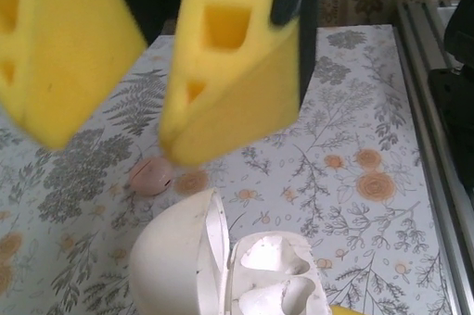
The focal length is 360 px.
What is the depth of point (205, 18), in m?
0.077
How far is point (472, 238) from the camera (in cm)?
33.2
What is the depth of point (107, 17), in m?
0.107
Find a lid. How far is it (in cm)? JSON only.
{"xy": [181, 252], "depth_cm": 6.4}
